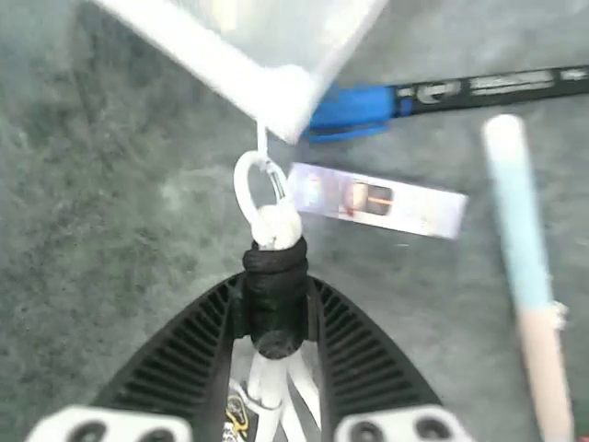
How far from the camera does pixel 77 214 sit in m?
0.157

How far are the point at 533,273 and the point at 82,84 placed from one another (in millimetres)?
179

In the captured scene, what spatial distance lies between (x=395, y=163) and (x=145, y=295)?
10.8 centimetres

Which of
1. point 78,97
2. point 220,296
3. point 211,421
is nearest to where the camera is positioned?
point 211,421

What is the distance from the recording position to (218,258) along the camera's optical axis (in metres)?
0.159

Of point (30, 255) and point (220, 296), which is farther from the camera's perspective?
point (30, 255)

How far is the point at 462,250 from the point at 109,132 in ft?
0.453

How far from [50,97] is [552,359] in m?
0.211

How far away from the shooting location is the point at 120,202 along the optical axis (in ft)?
0.512

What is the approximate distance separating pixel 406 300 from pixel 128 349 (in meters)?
0.112

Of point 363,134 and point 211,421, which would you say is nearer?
point 211,421

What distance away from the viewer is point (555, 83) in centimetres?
14.6

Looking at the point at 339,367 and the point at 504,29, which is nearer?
the point at 339,367

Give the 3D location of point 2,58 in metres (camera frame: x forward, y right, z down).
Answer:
(0.147, -0.107, -0.058)

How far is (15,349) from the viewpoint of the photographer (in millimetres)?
168

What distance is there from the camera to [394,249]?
0.518 feet

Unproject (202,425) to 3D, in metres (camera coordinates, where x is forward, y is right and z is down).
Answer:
(0.080, -0.019, 0.039)

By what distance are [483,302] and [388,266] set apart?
0.040 metres

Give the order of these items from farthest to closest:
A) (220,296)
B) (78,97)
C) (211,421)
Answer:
(78,97), (220,296), (211,421)

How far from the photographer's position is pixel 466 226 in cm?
15.6

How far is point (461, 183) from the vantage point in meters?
0.153

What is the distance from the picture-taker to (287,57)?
0.478 ft

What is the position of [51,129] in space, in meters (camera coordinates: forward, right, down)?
(0.152, -0.092, -0.034)
